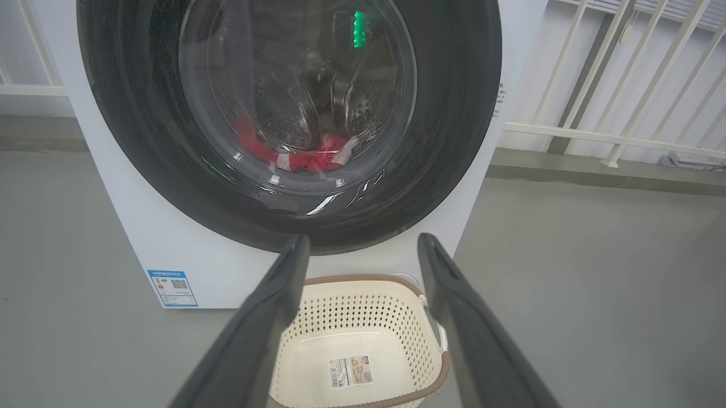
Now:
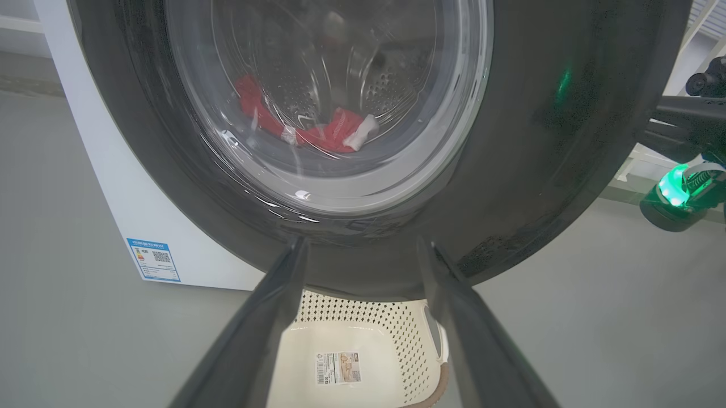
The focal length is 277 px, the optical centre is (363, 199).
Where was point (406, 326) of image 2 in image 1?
[409, 325]
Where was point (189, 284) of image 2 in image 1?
[206, 307]
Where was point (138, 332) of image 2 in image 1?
[162, 356]
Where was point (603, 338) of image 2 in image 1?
[607, 320]
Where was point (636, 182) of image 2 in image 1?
[626, 166]
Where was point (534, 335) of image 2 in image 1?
[537, 324]
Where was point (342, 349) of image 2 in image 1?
[352, 354]
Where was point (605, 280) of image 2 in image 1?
[605, 265]
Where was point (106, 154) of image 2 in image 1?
[127, 195]
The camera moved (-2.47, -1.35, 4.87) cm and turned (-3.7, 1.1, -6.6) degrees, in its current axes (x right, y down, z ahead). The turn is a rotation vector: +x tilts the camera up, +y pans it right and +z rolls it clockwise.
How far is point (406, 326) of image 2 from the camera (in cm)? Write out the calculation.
Match in image 1: (409, 325)
Lens distortion: small
Without the rotation = (409, 325) rotated by (3.7, -1.1, 6.6) degrees = (389, 308)
Parallax in y = 308 − 326 = -18 px
Pixels from centre = 308 − 199 = 109 px
Depth = (focal length × move down − pixels from centre × move ahead) / parallax = (277 × (-1.35) − 109 × 4.87) / (-18) = (-373.95 − 530.83) / (-18) = -904.78 / (-18) = 50.3 cm
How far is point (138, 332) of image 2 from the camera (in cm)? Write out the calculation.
Match in image 1: (162, 356)
Lens distortion: too large to triangulate
Depth ≈ 46.0 cm
